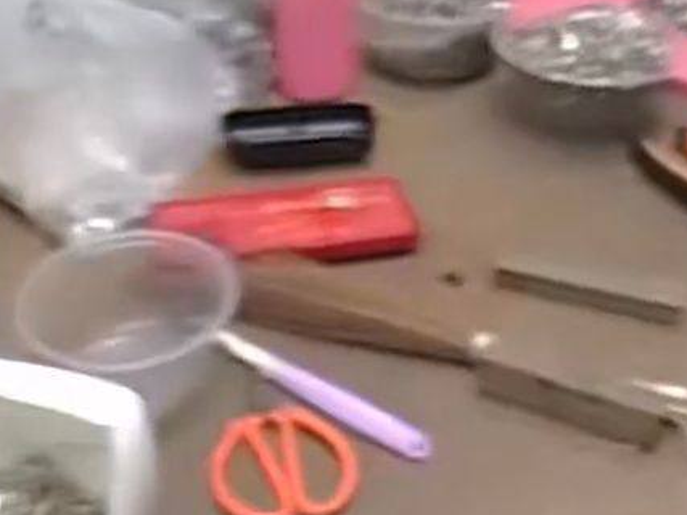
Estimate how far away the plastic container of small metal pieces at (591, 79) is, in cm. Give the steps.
Endpoints: (497, 69), (671, 69)
Actual size ≈ 12.8 cm
Apparent size = 671 − 497 = 174 px
Focal length ≈ 1160 px
Depth = focal length × actual size ÷ apparent size = 1160 × 12.8 ÷ 174 = 85.3 cm
